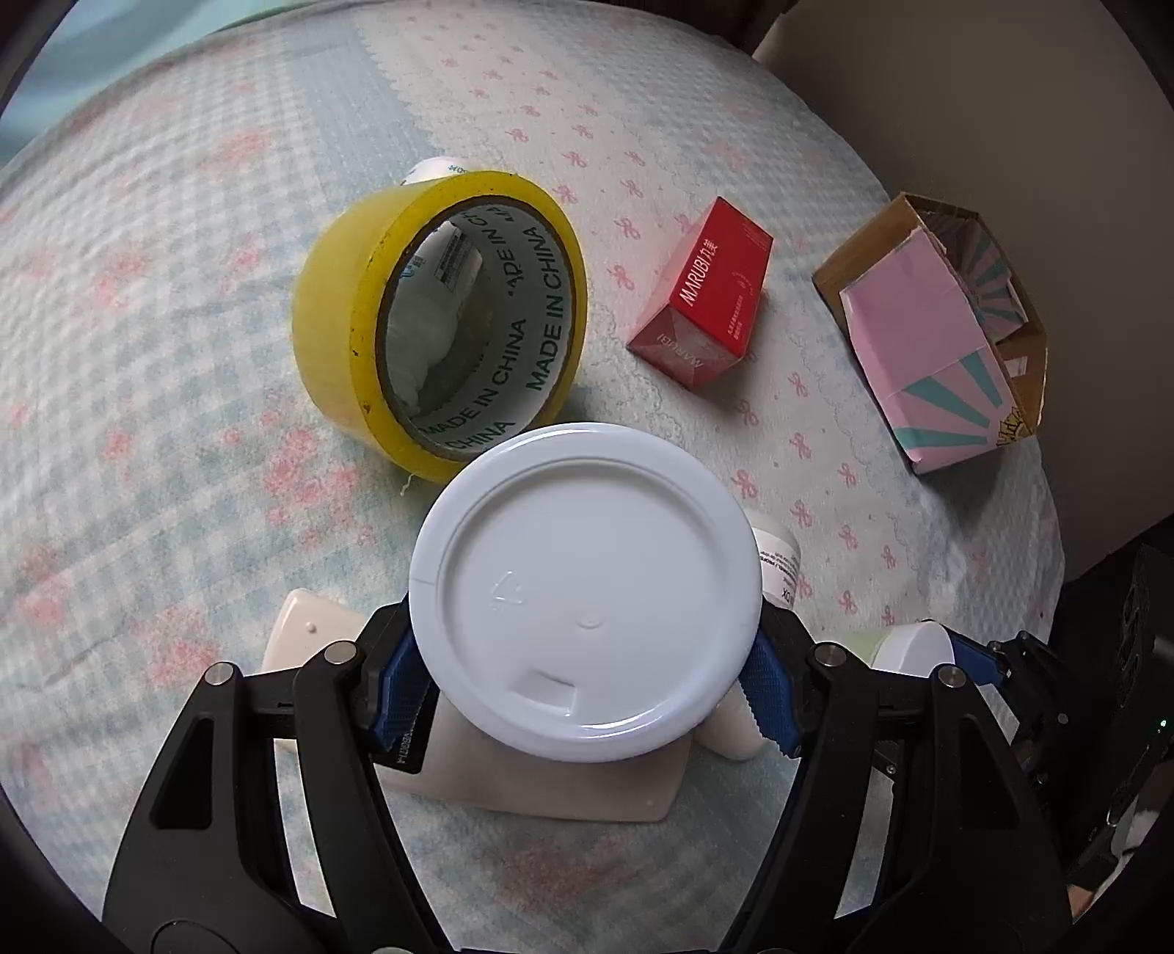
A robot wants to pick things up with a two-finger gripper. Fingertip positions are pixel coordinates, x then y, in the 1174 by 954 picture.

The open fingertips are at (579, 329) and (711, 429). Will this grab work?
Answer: No

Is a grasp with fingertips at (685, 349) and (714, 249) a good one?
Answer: No

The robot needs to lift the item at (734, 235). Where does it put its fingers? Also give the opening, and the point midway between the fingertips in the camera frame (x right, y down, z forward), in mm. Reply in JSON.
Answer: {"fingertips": [[631, 246], [770, 331]], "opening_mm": 89, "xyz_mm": [62, -85, 224]}

